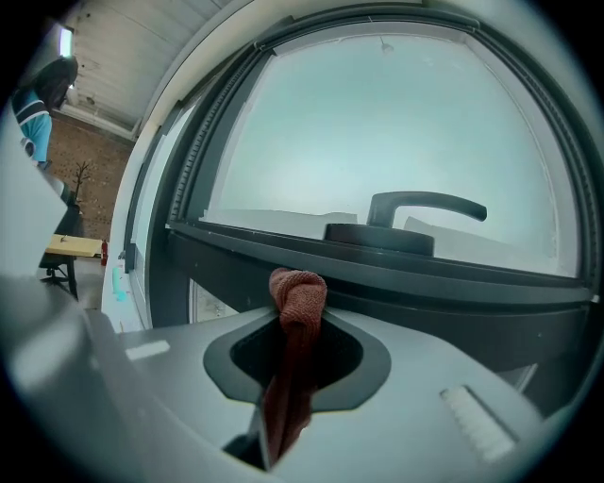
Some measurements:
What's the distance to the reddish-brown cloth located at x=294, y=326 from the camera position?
about 3.1 inches
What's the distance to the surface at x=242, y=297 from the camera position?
about 6.2 inches
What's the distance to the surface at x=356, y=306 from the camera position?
about 4.1 inches
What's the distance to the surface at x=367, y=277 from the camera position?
about 3.7 inches
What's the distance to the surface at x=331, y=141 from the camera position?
about 8.1 inches
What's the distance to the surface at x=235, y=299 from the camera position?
about 6.4 inches
